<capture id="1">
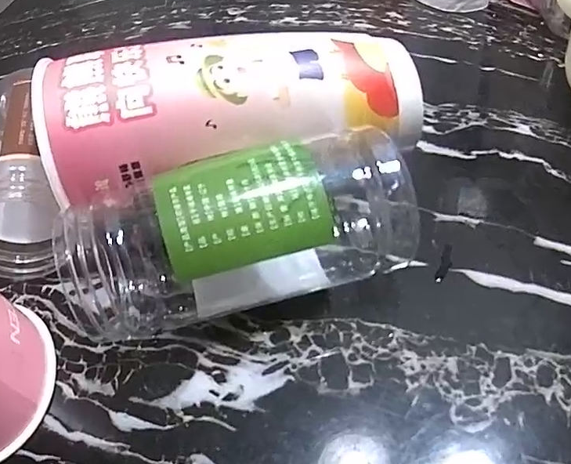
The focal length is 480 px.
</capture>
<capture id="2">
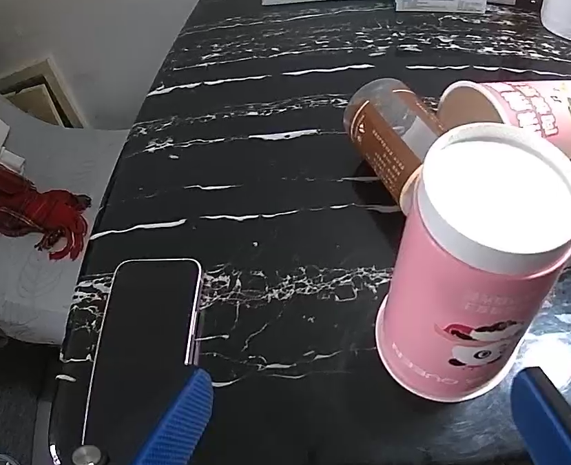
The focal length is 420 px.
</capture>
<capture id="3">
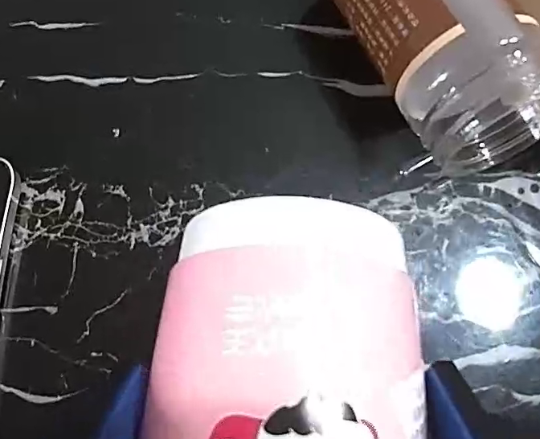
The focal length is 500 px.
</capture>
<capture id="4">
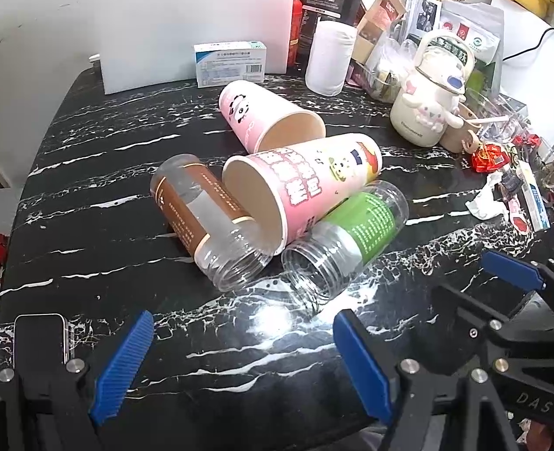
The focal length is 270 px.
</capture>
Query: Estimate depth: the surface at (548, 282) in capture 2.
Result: 12.5 centimetres
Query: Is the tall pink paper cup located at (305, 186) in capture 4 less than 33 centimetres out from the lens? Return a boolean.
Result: True
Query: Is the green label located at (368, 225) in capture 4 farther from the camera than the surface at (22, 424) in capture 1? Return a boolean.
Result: True
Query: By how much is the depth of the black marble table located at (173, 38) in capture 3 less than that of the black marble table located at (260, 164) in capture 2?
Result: 14.8 centimetres
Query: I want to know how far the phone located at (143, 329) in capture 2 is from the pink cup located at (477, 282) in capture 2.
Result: 21.7 centimetres
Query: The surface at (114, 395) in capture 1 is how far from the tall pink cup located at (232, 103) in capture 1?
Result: 12.8 centimetres
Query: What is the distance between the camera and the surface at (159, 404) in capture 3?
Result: 9.7 centimetres
